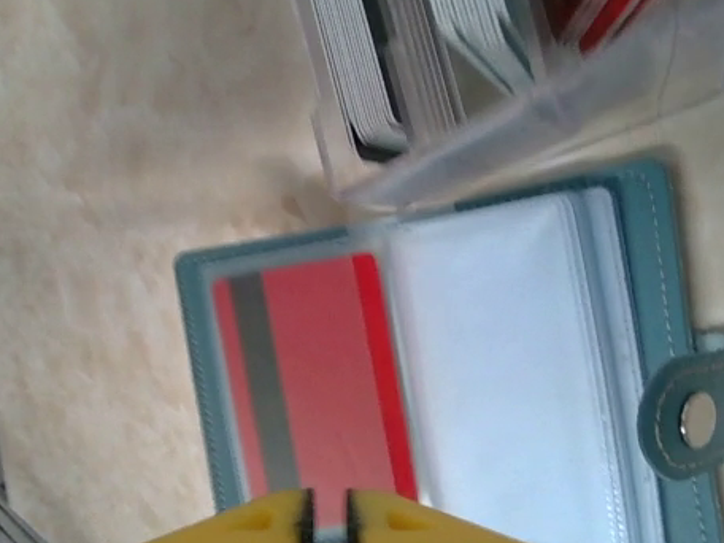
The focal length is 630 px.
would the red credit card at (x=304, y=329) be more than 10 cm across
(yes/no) No
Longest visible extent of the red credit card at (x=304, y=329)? My estimate is 8 cm.
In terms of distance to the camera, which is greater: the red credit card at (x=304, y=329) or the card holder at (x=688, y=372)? That would be the red credit card.
